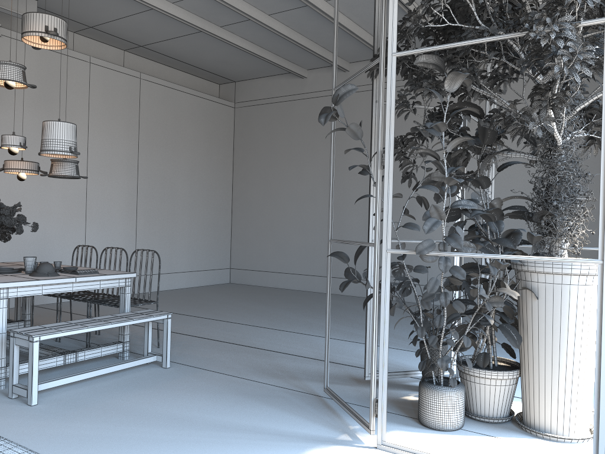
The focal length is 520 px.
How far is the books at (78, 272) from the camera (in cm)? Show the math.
Endpoints: (59, 271), (98, 271)
Actual span ≈ 34.8 cm
Span in pixels = 98 − 59 = 39 px
Distance = focal length × actual span ÷ span in pixels = 520 × 34.8 ÷ 39 = 464.0 cm
